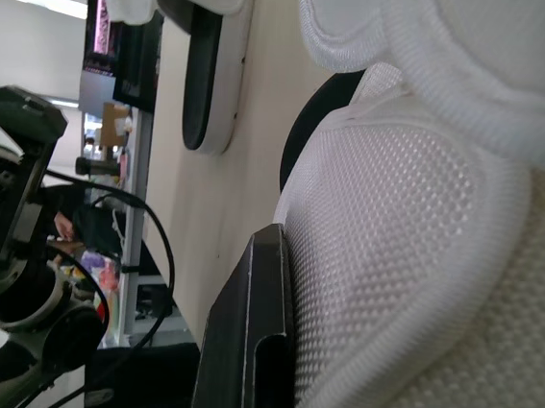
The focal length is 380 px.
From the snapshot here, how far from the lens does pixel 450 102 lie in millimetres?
66

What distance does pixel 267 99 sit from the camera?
0.268 m

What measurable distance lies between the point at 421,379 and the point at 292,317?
24mm

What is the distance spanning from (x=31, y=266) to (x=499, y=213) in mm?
334

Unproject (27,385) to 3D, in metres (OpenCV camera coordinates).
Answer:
(-0.224, 0.166, 0.335)

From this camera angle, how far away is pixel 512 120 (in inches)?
2.46

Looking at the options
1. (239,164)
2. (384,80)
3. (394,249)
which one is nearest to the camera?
(394,249)

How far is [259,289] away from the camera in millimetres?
66

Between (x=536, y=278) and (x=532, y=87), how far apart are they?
3.2 cm

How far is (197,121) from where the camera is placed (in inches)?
12.96

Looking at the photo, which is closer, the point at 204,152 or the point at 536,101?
the point at 536,101

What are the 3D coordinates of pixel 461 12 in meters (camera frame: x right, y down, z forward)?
(0.034, -0.035, 0.068)

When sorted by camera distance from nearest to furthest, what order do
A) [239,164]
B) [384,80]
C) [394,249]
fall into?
[394,249] → [384,80] → [239,164]

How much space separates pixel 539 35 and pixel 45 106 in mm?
214

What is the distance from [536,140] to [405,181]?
0.022 meters

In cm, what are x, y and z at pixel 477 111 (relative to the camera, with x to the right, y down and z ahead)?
(3.5, -1.6, 6.5)

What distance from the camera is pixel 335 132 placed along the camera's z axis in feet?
0.293

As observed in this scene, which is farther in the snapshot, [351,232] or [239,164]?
[239,164]

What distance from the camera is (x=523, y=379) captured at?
0.060 metres

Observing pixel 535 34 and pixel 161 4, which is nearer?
pixel 535 34

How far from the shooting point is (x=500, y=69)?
0.065 meters

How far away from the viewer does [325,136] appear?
0.308 feet

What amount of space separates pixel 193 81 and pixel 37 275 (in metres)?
0.214
